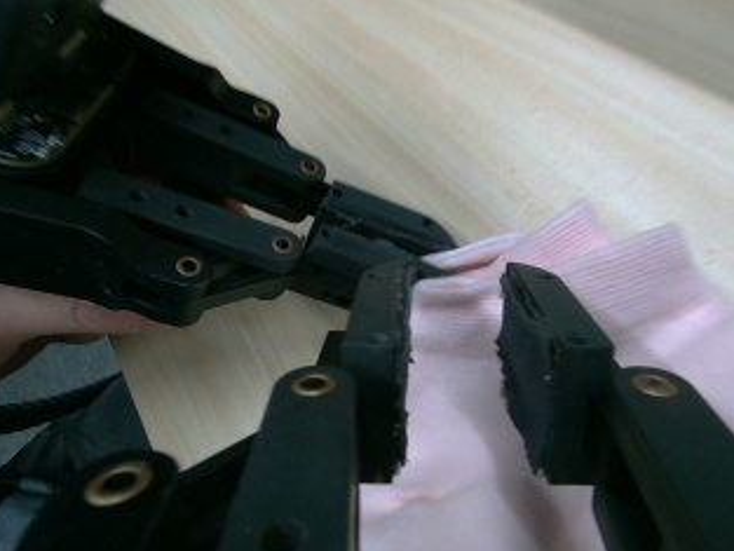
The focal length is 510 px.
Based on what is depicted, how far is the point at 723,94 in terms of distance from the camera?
152 mm

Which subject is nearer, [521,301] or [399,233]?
[521,301]

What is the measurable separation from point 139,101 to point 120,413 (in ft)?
0.602

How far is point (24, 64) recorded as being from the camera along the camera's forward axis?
9.6cm

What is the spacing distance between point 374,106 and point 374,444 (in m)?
0.164

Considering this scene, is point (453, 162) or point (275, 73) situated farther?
point (275, 73)

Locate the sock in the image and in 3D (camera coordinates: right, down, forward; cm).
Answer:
(620, 310), at (5.6, 0.8, 10.8)

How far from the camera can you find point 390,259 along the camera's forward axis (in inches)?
5.28

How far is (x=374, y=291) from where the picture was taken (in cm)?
8.7

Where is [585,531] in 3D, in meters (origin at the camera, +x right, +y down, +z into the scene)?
(0.043, 0.051, 0.098)

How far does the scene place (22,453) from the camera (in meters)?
0.279

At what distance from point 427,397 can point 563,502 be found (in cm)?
4.0

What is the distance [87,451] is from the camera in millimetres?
256

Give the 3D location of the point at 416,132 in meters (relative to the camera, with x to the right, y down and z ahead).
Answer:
(0.019, -0.054, 0.193)

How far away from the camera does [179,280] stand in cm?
11.0

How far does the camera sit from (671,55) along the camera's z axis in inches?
6.48

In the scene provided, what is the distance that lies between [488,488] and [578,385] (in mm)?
44

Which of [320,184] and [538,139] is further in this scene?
[538,139]
